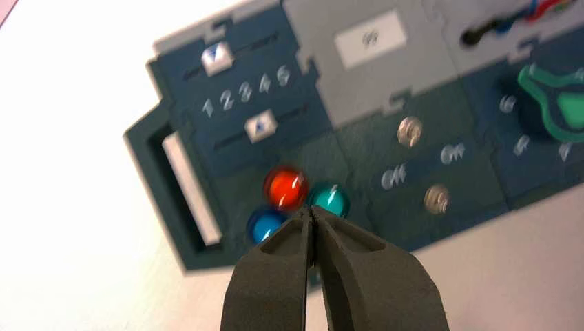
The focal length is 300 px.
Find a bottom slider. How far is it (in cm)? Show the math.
Position in the image: (260, 126)
Edges: (247, 133), (275, 119)
Span in the image = sqrt((275 - 247)^2 + (133 - 119)^2) = 31 px
Real span: about 2.2 cm
Distance from the camera = focal length * real span / span in the image = 300 * 2.2 / 31 = 21.3 cm
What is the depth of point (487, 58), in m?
0.21
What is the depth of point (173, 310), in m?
0.23
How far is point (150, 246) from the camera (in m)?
0.23
